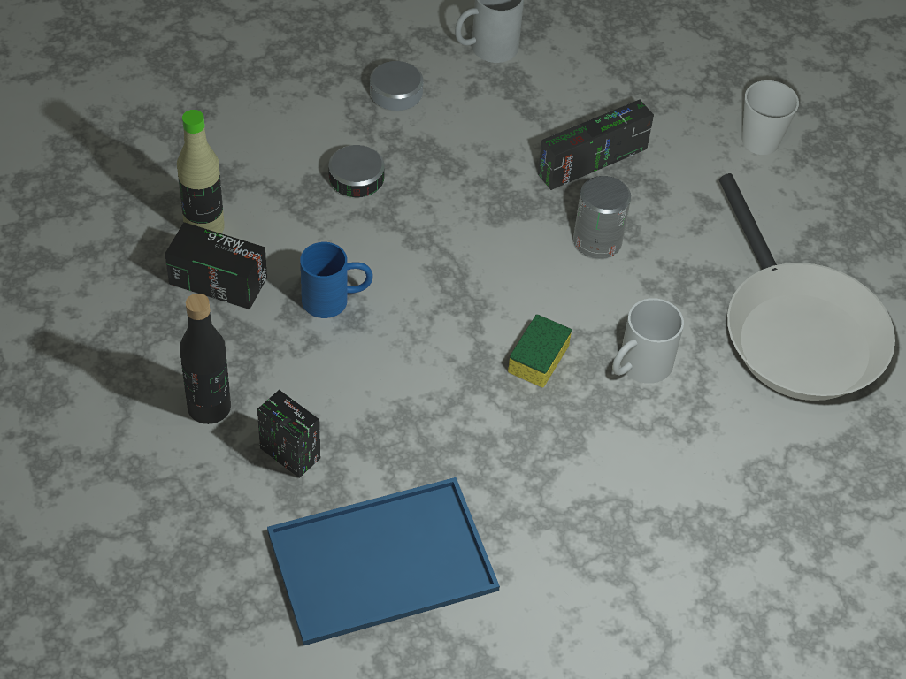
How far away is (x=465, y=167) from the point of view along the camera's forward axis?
8.763ft

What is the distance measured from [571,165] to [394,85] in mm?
320

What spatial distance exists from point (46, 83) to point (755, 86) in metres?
1.120

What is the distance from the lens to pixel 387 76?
2734mm

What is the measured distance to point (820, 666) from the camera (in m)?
2.180

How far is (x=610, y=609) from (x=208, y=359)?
615 millimetres

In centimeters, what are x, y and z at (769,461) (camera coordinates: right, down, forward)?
(43.5, 16.9, 236.5)

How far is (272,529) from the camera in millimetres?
2249

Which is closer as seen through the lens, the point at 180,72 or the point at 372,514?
the point at 372,514

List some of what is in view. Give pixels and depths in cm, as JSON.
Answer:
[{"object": "mug", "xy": [649, 341], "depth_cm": 236.1}]

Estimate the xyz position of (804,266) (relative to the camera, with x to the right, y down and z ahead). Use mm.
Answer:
(516, -107, 2526)

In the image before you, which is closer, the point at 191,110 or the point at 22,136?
the point at 191,110

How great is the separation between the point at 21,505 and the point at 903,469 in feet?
3.919

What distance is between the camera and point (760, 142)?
269.2cm

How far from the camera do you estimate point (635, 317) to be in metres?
2.424

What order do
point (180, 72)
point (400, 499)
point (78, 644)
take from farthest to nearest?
point (180, 72) → point (400, 499) → point (78, 644)

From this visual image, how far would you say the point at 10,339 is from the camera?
7.974 feet

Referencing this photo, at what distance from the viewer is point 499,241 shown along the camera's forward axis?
8.473 feet
